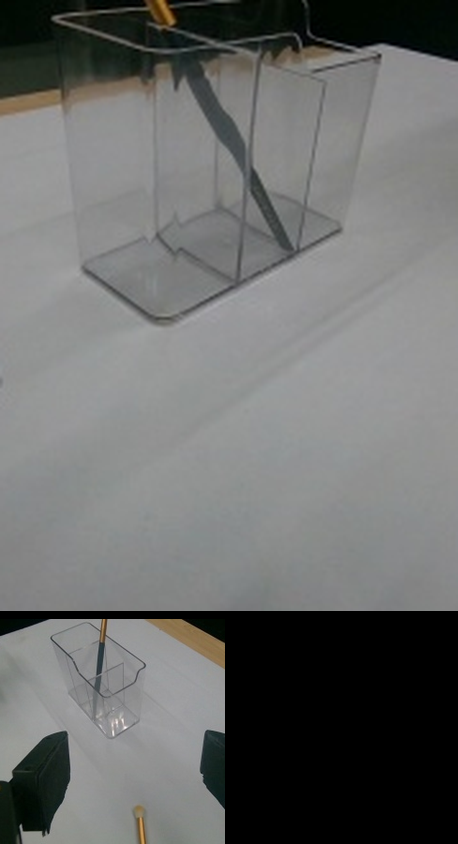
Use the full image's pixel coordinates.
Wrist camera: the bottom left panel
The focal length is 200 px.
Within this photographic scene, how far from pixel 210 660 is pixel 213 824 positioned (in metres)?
0.301

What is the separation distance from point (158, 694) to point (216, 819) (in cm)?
20.3

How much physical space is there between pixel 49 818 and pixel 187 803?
0.690ft

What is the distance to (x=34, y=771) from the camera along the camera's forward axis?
6.5 centimetres

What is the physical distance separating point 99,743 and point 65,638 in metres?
0.153

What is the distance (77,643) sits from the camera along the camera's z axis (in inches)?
11.48

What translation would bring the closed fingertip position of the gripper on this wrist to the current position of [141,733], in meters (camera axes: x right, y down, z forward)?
(0.032, -0.003, 0.188)

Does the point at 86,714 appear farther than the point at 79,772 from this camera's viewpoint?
Yes

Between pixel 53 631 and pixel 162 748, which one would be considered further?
pixel 53 631

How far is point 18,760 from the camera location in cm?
28.5

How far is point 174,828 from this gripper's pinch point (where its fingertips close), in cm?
16.5

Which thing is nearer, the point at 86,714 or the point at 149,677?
the point at 86,714

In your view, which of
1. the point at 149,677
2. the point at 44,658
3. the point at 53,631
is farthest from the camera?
the point at 53,631

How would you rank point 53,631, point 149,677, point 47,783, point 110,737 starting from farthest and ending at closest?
point 53,631 → point 149,677 → point 110,737 → point 47,783

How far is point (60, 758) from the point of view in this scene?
0.084 meters

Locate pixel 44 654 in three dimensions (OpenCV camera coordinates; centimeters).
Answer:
(-13.9, -15.7, 42.0)

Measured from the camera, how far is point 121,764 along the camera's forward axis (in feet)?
0.902

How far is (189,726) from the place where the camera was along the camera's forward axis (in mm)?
304

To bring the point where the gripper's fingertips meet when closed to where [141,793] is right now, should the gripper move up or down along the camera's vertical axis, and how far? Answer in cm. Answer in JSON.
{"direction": "down", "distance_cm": 7.0}

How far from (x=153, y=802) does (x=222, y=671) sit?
0.280 meters

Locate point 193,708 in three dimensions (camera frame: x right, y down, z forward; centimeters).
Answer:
(13.0, -3.7, 32.3)

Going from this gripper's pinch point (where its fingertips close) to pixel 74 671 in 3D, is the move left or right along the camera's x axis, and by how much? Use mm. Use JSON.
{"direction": "left", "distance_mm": 59}

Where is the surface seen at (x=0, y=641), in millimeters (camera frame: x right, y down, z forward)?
(-247, -198, 453)

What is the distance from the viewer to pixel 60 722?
320 mm

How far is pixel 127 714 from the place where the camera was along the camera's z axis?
0.273 meters

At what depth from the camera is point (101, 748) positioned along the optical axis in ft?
0.953

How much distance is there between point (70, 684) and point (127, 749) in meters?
0.133
